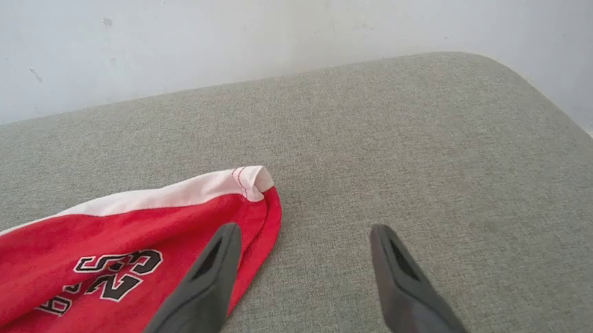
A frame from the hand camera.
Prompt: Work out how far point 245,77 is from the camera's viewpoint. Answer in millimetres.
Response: That's 503 mm.

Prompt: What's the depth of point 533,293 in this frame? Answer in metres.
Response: It's roughly 0.166 m from the lens.

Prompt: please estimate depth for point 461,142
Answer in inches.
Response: Approximately 10.5 in.

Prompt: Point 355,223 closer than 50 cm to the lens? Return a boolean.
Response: True

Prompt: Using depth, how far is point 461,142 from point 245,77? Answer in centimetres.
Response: Looks like 32.7 cm.

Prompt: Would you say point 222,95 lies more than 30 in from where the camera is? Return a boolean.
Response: False

